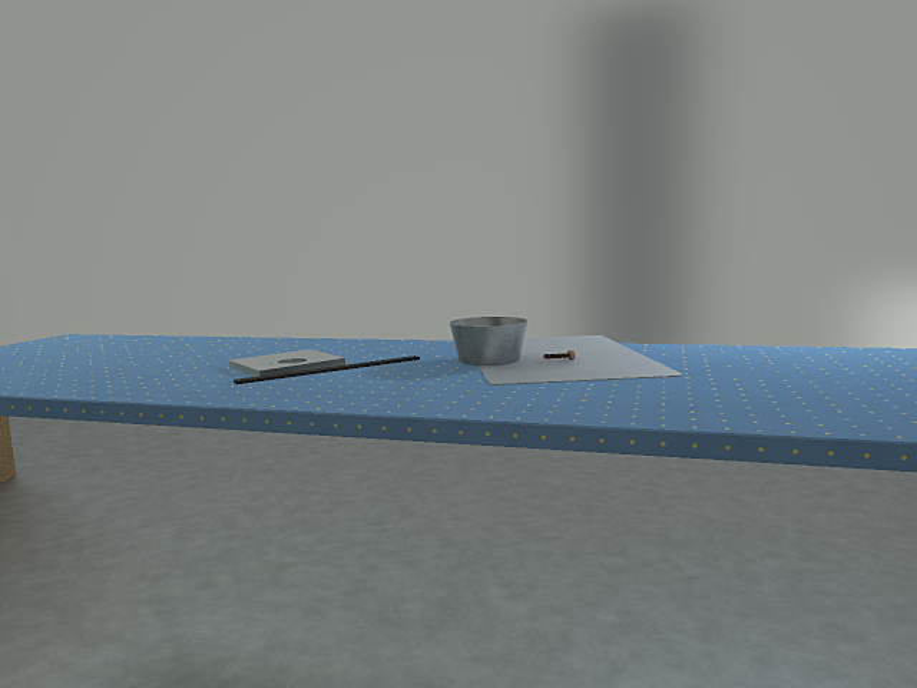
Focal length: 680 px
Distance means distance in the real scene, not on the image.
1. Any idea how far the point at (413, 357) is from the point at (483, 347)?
140 mm
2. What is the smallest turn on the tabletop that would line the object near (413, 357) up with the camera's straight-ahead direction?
58 deg
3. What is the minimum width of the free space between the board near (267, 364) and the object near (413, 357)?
8 mm
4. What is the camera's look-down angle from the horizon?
9 deg
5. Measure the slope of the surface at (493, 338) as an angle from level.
77 deg
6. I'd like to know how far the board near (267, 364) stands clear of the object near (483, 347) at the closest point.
176 mm
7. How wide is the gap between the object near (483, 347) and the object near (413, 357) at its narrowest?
66 mm
